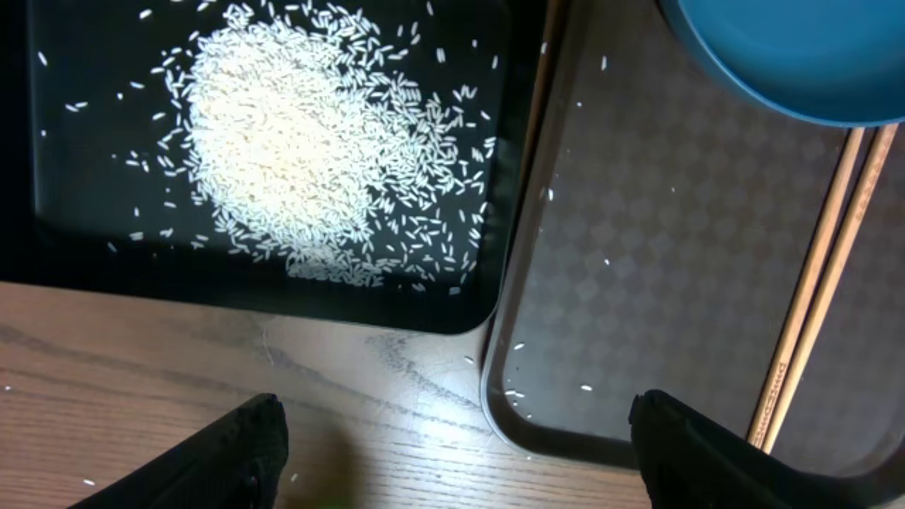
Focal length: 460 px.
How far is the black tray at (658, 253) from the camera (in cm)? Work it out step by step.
Real span: about 17.3 cm
Edges: (522, 212), (798, 274)
Span in the image = sqrt((798 - 522)^2 + (274 - 212)^2) = 283 px
Distance = focal length * real span / span in the image = 460 * 17.3 / 283 = 28.1 cm
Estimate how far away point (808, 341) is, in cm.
28.3
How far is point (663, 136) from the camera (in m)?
0.255
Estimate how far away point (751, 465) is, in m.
0.063
